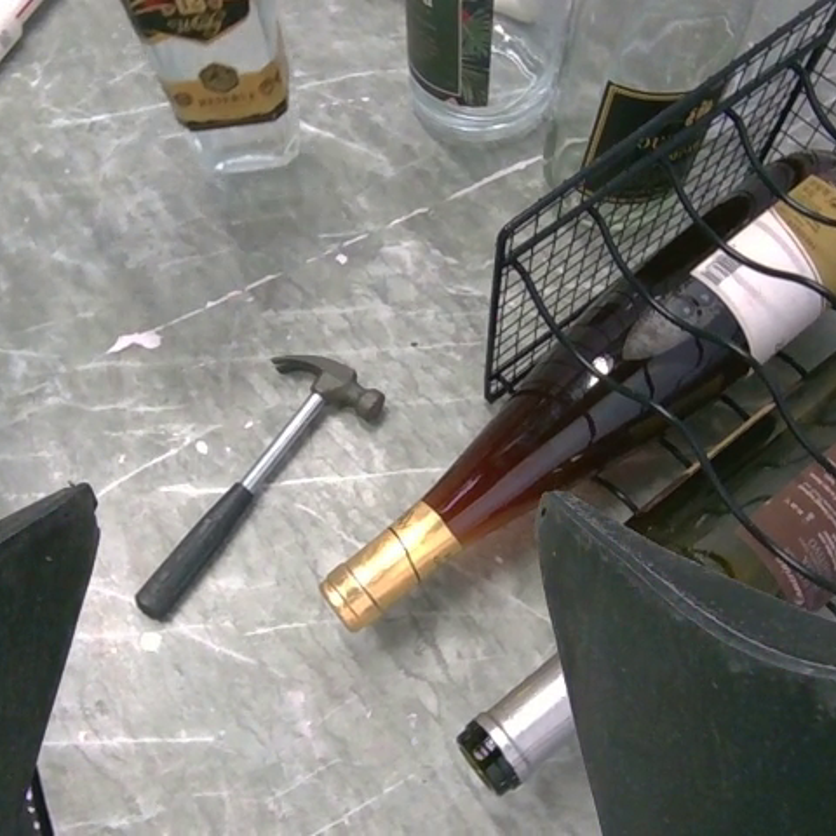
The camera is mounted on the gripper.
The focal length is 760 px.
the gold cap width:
1.1 inches.
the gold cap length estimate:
2.4 inches.
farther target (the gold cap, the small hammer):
The small hammer.
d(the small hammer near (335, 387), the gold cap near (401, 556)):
4.5 inches.
